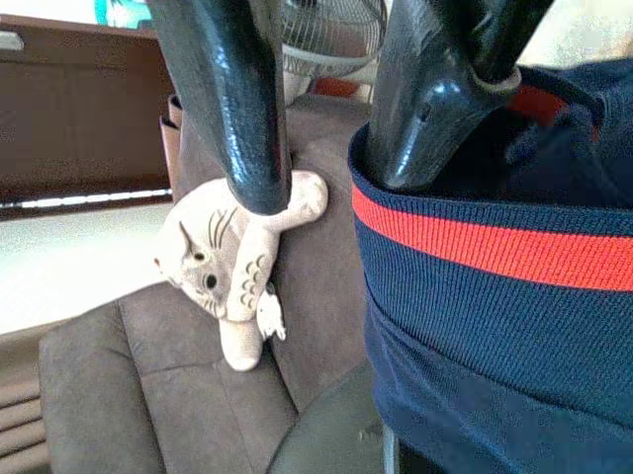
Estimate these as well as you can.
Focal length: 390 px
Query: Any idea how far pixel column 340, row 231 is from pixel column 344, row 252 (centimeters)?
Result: 3 centimeters
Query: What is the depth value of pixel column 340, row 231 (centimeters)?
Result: 59 centimeters
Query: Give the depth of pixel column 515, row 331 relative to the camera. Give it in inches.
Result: 3 inches
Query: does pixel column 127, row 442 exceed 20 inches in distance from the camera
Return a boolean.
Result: true
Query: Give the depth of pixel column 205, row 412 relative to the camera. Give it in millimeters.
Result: 826 millimeters
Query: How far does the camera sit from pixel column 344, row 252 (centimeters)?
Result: 58 centimeters
